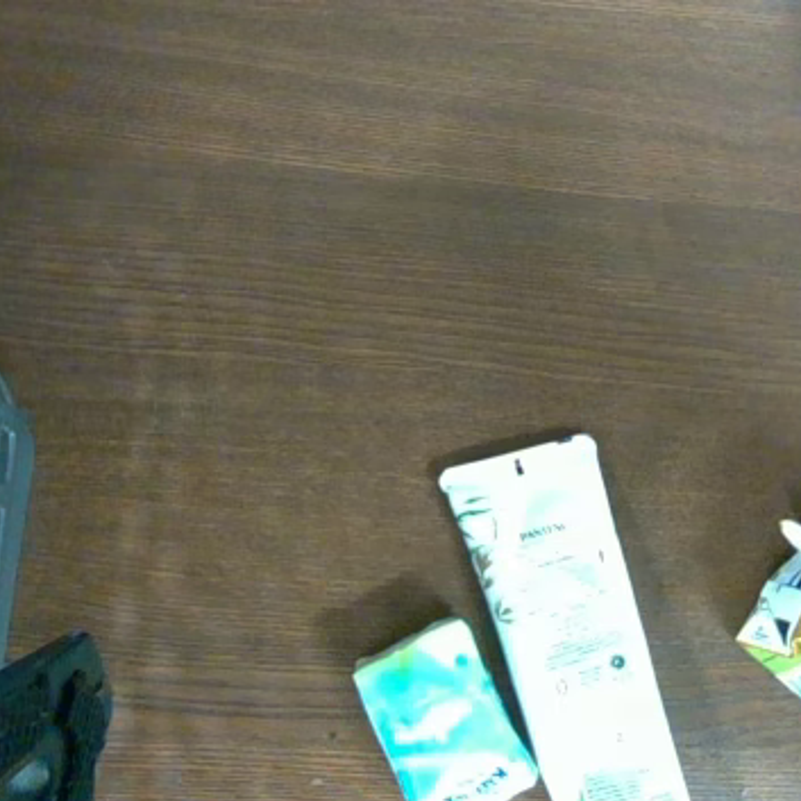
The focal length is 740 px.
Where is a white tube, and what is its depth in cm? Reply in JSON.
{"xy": [529, 498], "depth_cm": 33.4}
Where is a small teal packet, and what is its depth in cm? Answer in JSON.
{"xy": [454, 747], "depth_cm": 30.1}
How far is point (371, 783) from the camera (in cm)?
32.1
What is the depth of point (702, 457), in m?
0.37
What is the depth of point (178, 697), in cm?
32.1
